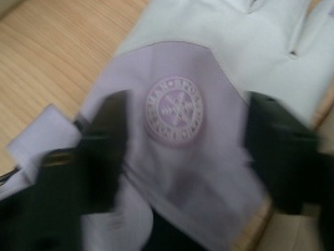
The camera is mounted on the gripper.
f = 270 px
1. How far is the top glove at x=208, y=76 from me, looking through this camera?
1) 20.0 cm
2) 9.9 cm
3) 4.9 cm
2)
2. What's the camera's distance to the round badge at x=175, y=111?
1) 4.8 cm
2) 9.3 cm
2)
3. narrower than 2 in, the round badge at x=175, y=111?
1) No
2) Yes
2)
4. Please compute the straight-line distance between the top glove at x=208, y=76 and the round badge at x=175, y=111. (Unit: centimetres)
1.8 cm
